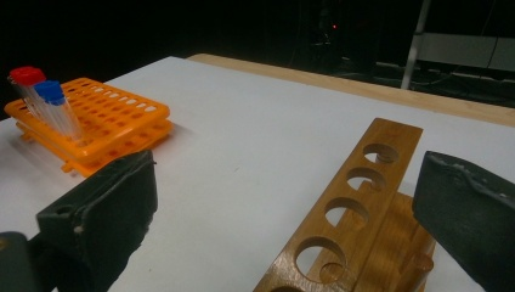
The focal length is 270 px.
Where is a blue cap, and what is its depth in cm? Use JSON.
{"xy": [49, 89], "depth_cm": 24.5}
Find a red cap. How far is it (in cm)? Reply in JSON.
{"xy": [27, 76], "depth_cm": 25.9}
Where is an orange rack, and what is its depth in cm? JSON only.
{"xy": [125, 124], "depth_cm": 32.4}
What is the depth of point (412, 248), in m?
0.183
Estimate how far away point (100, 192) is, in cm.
6.1
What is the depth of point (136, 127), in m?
0.313
